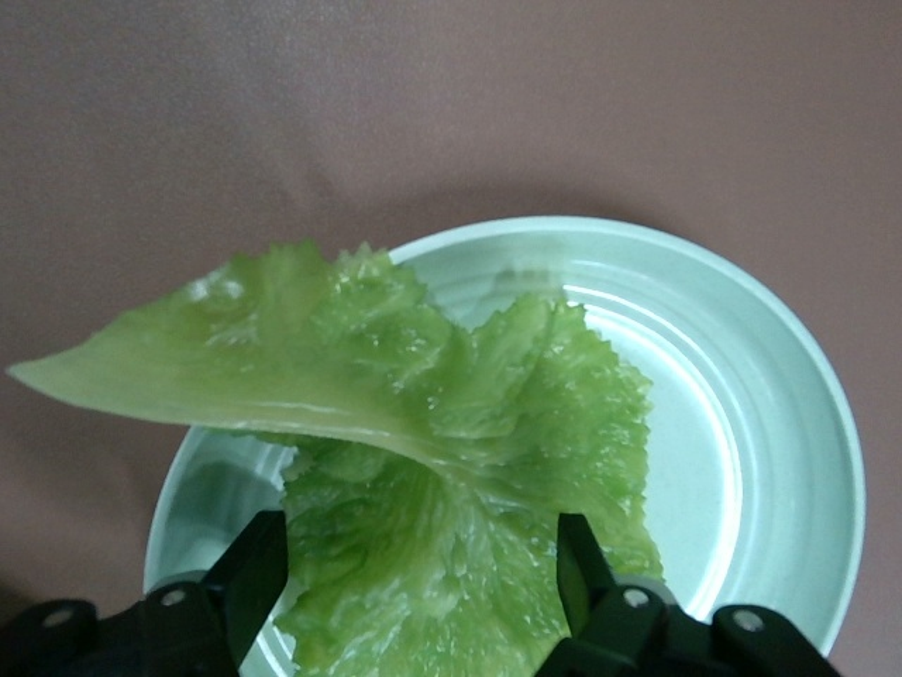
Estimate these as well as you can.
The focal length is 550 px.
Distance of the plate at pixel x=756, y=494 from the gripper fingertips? 10.5cm from the fingertips.
